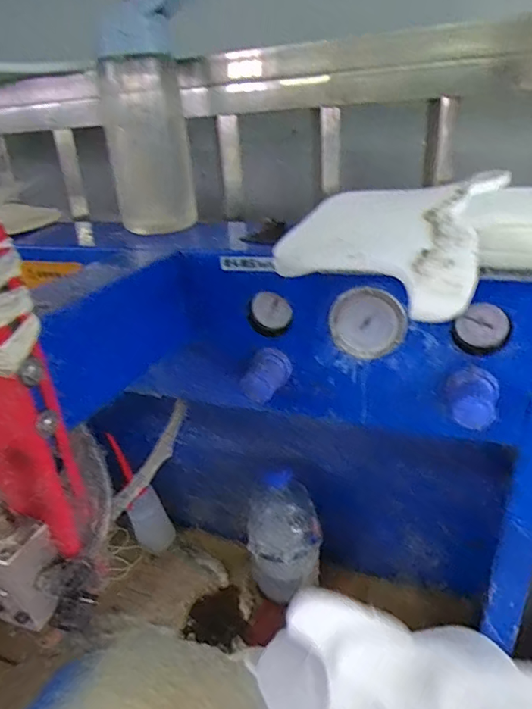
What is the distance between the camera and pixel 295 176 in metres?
0.643

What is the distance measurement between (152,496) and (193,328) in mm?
320

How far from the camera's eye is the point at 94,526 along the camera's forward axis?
0.333 metres

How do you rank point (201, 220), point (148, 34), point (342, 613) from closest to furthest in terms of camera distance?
point (342, 613) < point (148, 34) < point (201, 220)

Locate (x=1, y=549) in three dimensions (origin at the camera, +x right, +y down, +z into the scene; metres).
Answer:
(-0.162, 0.119, 0.295)

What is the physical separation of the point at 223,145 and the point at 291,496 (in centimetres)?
38.7

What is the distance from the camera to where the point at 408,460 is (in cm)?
56.5

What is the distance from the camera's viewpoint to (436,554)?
1.971 ft

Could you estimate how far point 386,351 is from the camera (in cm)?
39.3

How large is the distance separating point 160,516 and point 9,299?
0.488m

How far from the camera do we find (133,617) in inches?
23.62

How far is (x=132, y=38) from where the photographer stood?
41.2 cm

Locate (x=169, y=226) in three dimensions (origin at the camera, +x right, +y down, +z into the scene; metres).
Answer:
(-0.096, -0.127, 0.488)

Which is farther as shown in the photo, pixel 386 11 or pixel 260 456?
pixel 386 11

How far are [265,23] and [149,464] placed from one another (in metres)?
0.610

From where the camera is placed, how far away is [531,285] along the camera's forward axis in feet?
1.124

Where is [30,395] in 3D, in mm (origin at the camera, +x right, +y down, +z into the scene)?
(-133, 23, 274)

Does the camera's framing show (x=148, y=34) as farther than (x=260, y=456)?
No

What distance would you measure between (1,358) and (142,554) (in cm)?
50.6

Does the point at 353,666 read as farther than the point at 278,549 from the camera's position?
No

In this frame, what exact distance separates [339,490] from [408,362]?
0.264 meters

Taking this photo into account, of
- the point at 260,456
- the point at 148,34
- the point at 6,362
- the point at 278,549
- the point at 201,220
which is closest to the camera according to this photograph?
the point at 6,362

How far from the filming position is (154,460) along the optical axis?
434mm
